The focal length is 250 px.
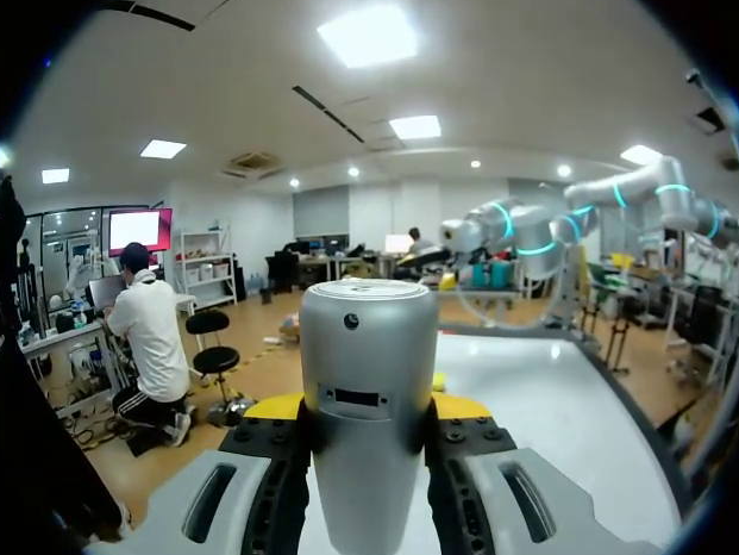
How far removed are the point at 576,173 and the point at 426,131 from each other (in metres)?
3.219

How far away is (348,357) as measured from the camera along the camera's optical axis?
0.074 metres

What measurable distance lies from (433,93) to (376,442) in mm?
2894

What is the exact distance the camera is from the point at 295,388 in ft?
5.754

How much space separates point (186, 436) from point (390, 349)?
69.36 inches

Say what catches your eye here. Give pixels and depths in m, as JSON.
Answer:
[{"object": "probe", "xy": [368, 385], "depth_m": 0.073}]

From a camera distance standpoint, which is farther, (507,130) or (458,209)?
(458,209)

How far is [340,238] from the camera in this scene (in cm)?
547.2

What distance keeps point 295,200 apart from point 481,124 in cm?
447.8

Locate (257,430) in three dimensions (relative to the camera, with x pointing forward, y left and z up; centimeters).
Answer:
(6.7, 3.8, -5.1)

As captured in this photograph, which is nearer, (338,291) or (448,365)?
(338,291)

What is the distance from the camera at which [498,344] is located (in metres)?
0.626

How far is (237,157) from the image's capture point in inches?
133.73

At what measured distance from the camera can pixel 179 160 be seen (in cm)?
282.3

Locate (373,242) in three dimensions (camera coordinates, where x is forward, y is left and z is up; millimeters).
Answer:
(5285, -75, 739)

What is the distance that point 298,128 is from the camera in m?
2.786

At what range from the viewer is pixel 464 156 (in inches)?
146.64

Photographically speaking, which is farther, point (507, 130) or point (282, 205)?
point (282, 205)
